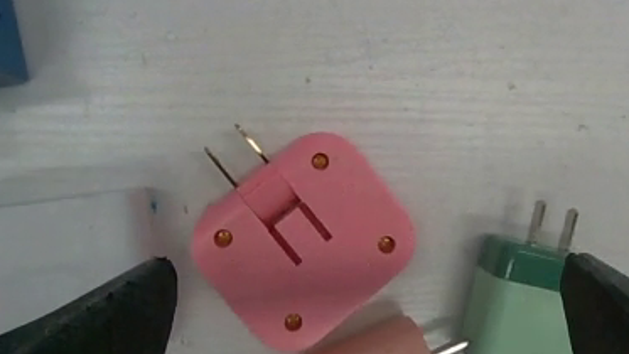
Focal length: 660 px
Input: does the pink plug at 312,235 fall within 3.1 cm of gripper tips
True or false?
Output: false
